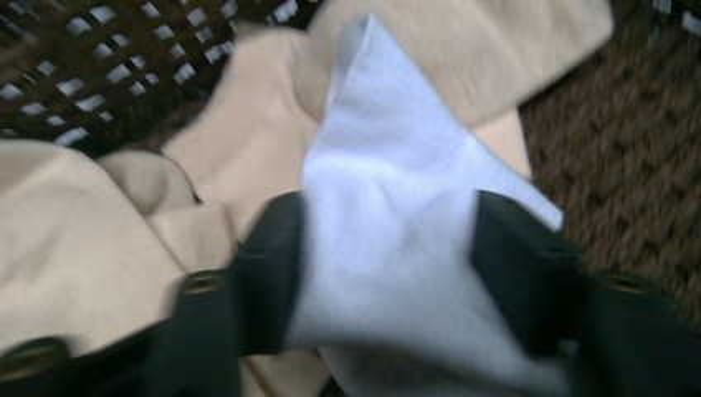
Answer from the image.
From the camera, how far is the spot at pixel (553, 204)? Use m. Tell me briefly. 0.127 m.
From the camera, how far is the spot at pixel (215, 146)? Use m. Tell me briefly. 0.127 m.
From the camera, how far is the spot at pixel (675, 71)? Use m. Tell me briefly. 0.144 m.
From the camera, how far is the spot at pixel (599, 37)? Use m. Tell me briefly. 0.125 m.
